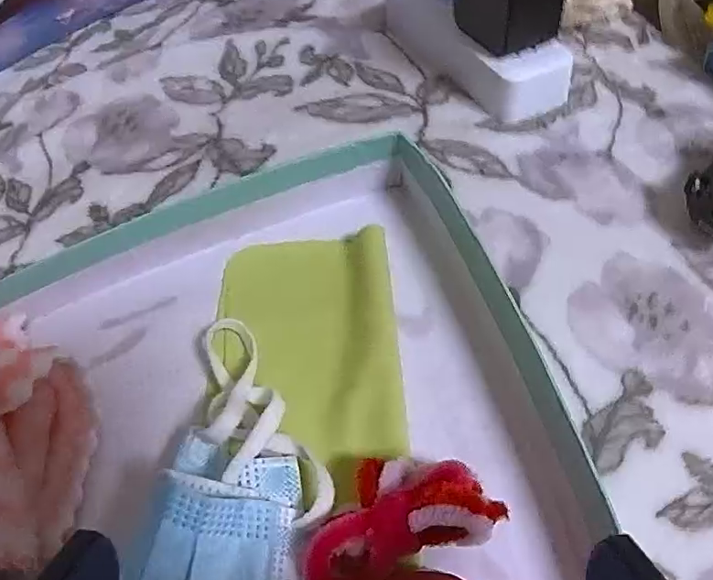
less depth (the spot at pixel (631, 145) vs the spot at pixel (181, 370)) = spot at pixel (181, 370)
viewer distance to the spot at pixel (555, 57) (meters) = 0.253
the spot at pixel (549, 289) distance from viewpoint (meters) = 0.214
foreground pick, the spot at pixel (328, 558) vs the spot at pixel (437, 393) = spot at pixel (328, 558)
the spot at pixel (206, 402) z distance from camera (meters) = 0.200
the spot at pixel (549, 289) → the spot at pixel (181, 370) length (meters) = 0.148
